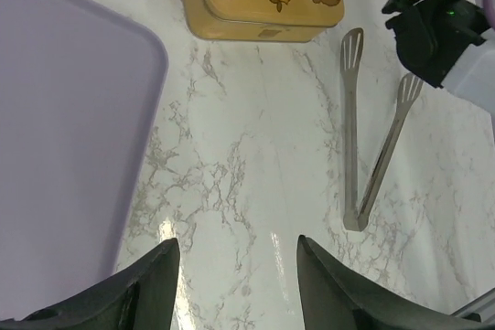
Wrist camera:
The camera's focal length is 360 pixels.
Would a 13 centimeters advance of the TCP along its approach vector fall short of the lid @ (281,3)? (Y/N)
Y
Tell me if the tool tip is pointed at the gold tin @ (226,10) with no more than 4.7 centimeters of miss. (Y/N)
Y
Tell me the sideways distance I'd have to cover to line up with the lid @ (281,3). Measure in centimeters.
4.6 centimeters to the right
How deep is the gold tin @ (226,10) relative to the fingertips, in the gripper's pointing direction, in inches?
About 11.3 inches
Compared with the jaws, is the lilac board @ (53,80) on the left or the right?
Left
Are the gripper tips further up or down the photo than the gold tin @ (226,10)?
Down
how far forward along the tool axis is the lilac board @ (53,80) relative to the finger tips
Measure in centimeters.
About 21.2 centimeters
